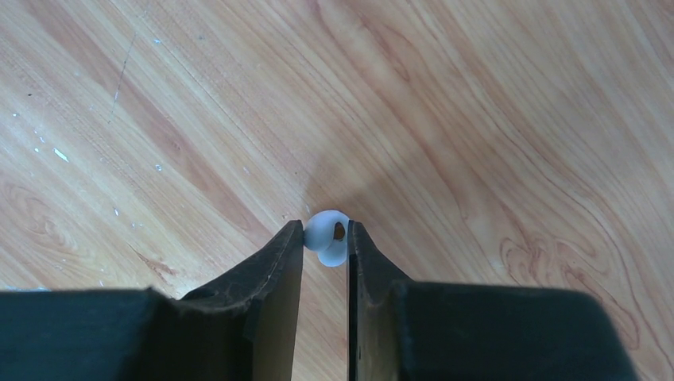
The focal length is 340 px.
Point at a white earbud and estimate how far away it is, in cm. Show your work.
Pixel: (323, 232)
Edge pixels: (324, 264), (327, 210)
Span in the image = √((327 − 324)² + (264 − 210)²) = 54 px
True span ≈ 2.4 cm
Depth = focal length × true span / span in the image = 340 × 2.4 / 54 = 15.1 cm
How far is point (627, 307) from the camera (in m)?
0.15
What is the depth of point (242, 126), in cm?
14.7
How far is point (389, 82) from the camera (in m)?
0.13
